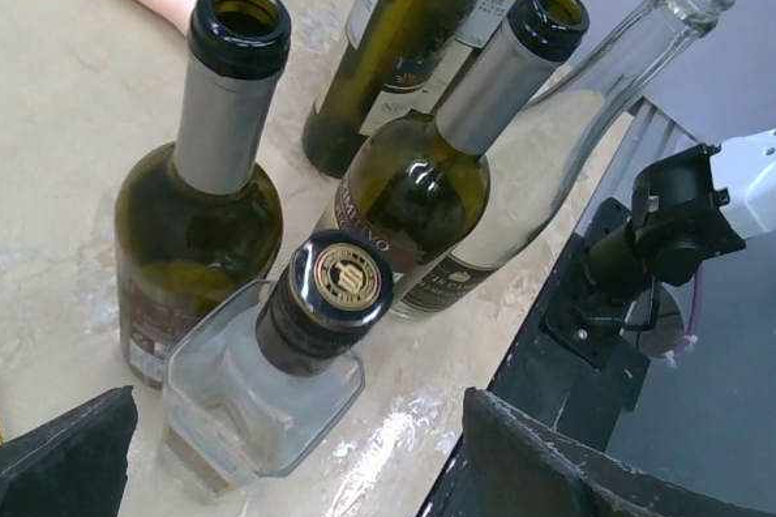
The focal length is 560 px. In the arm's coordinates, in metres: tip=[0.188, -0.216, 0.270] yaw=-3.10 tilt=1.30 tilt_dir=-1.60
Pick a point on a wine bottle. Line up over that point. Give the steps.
Wine bottle: pixel (406, 21)
Going straight down, the gripper lands at: (258, 445)
Error right in the picture: about 0.083 m
Error up in the picture: about 0.279 m
Picture right, in the arm's axes = (cos(yaw), sin(yaw)) = (cos(-3.10), sin(-3.10)) = (-0.999, -0.042)
Picture up, in the arm's axes = (-sin(yaw), cos(yaw)) = (0.042, -0.999)
Move = error right * picture right + error up * picture up = 0.083 * (-0.999, -0.042) + 0.279 * (0.042, -0.999) = (-0.071, -0.282) m
New position = tip + move = (0.188, -0.216) + (-0.071, -0.282) = (0.117, -0.498) m
Distance to move = sqrt((-0.071)^2 + (-0.282)^2) = 0.291 m
Lined up to begin with (within 0.02 m)? 0.291 >= 0.02, so no
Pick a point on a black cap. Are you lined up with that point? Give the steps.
Black cap: pixel (329, 302)
Going straight down, the gripper lands at: (258, 445)
Error right in the picture: about 0.003 m
Error up in the picture: about 0.020 m
Picture right, in the arm's axes = (cos(yaw), sin(yaw)) = (cos(-3.10), sin(-3.10)) = (-0.999, -0.042)
Picture up, in the arm's axes = (-sin(yaw), cos(yaw)) = (0.042, -0.999)
Move = error right * picture right + error up * picture up = 0.003 * (-0.999, -0.042) + 0.020 * (0.042, -0.999) = (-0.002, -0.020) m
New position = tip + move = (0.188, -0.216) + (-0.002, -0.020) = (0.186, -0.236) m
Distance to move = sqrt((-0.002)^2 + (-0.020)^2) = 0.02010 m
Lined up (within 0.02 m)? 0.02010 >= 0.02, so no
